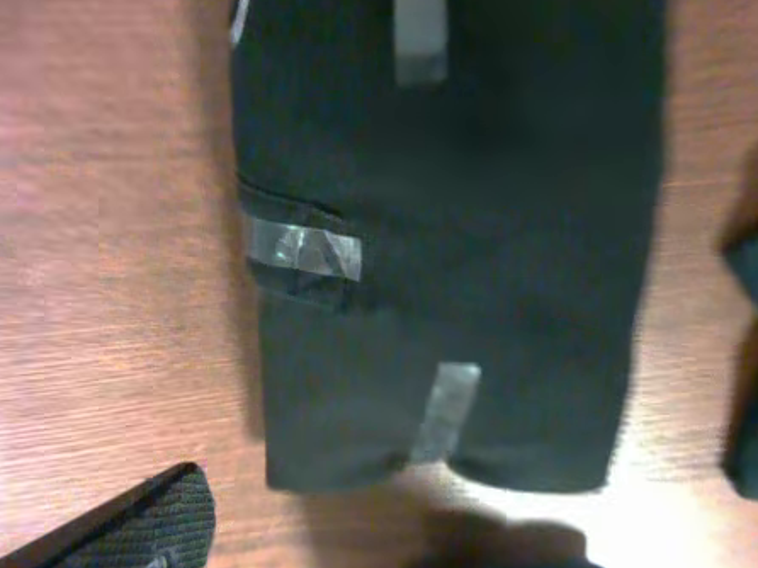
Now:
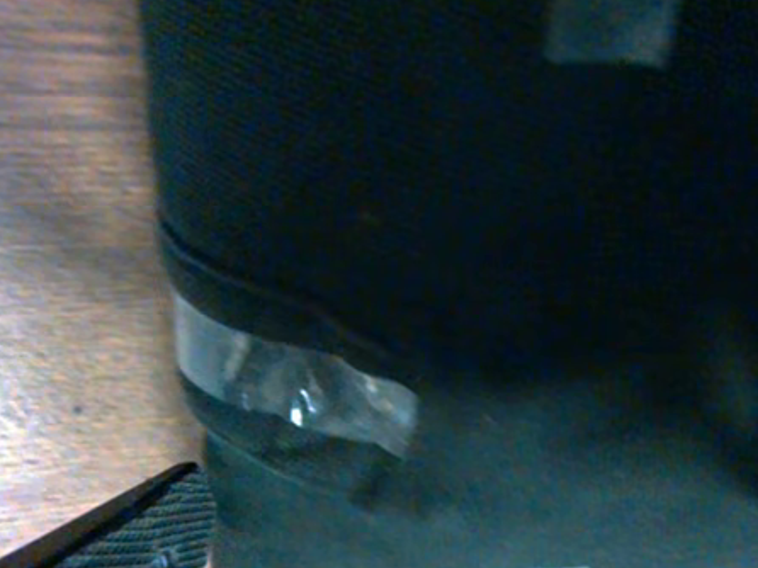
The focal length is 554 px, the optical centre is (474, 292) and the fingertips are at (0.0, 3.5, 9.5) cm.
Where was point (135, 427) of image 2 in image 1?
[212, 341]
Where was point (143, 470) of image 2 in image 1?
[217, 372]
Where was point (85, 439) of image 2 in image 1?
[183, 350]
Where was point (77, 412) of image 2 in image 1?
[179, 331]
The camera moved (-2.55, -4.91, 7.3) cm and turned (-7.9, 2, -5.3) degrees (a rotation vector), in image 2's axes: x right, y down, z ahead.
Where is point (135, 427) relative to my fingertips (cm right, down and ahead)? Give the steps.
Match in image 1: (212, 341)
Lens distortion: small
Corrected for the turn = (212, 341) rotated by (7.9, -2, 5.3) degrees = (188, 239)
Parallax in y = 239 - 427 = -188 px
Pixels from centre = 239 - 292 = -53 px
Depth = (focal length * move down - pixels from centre * move ahead) / parallax = (554 * (-4.91) - (-53) * 7.3) / (-188) = (-2720.14 - (-386.9)) / (-188) = -2333.24 / (-188) = 12.4 cm
Right of the camera = (x - centre x) * depth / focal length = (135 - 474) * 12.4 / 554 = -7.6 cm
Down from the camera = (y - centre y) * depth / focal length = (427 - 292) * 12.4 / 554 = 3.0 cm
Offset = (right, down, depth) - fingertips = (-7.6, 3.0, 12.4) - (0.0, 3.5, 9.5) = (-7.6, -0.5, 2.9) cm
Between the fingers? no
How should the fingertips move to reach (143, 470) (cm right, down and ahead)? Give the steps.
Match in image 1: (217, 372)
Lens distortion: small
Corrected for the turn = (217, 372) rotated by (7.9, -2, 5.3) degrees = (192, 271)
Parallax in y = 271 - 470 = -199 px
Pixels from centre = 271 - 292 = -21 px
Depth = (focal length * move down - pixels from centre * move ahead) / parallax = (554 * (-4.91) - (-21) * 7.3) / (-199) = (-2720.14 - (-153.3)) / (-199) = -2566.84 / (-199) = 12.9 cm
Right of the camera = (x - centre x) * depth / focal length = (143 - 474) * 12.9 / 554 = -7.7 cm
Down from the camera = (y - centre y) * depth / focal length = (470 - 292) * 12.9 / 554 = 4.1 cm
Offset = (right, down, depth) - fingertips = (-7.7, 4.1, 12.9) - (0.0, 3.5, 9.5) = (-7.7, 0.6, 3.4) cm
Between the fingers? no
